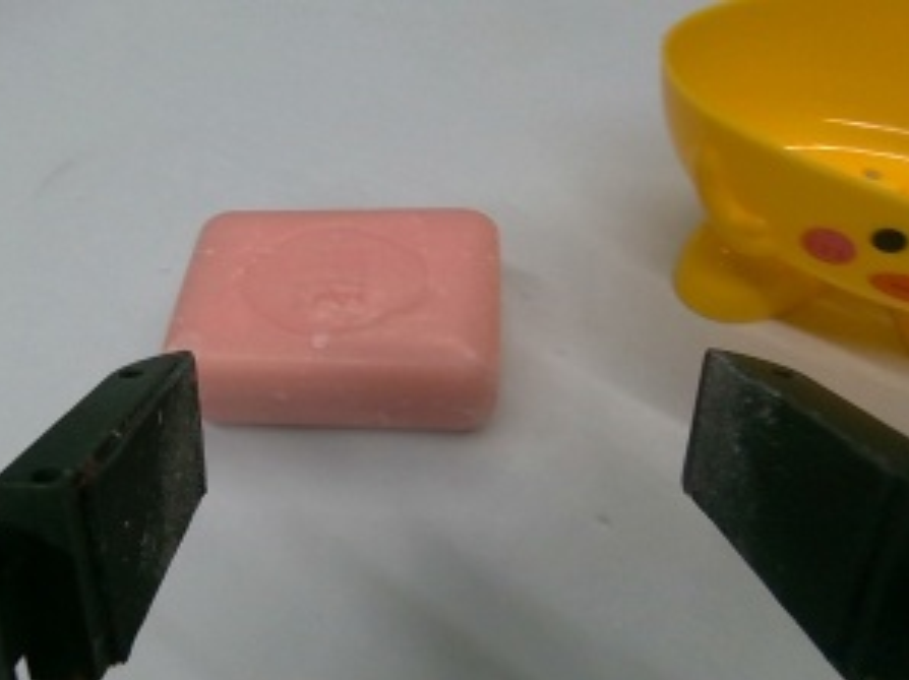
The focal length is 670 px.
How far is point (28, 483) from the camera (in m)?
0.062
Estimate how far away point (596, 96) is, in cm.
22.5
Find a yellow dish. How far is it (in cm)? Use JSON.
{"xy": [870, 184], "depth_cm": 11.4}
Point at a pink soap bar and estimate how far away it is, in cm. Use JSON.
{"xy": [343, 318], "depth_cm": 14.8}
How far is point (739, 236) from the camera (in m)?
0.141
